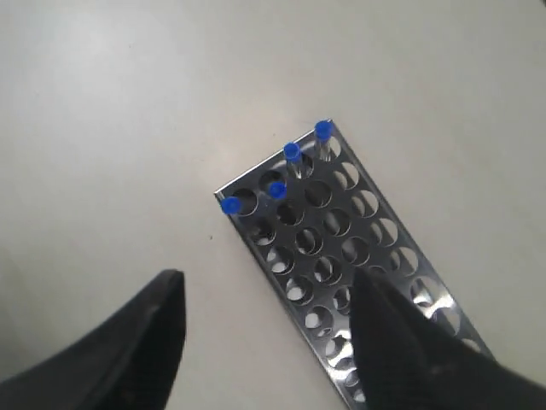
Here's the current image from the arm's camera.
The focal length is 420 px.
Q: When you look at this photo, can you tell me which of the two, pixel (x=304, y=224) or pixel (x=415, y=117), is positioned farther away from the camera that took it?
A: Pixel (x=415, y=117).
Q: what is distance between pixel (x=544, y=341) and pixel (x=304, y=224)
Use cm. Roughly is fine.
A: Approx. 27 centimetres.
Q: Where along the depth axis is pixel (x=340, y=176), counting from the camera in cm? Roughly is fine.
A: Approx. 32 centimetres.
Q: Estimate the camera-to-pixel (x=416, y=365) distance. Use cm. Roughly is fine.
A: Approx. 7 centimetres.
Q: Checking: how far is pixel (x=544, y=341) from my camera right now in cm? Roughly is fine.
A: Approx. 39 centimetres.
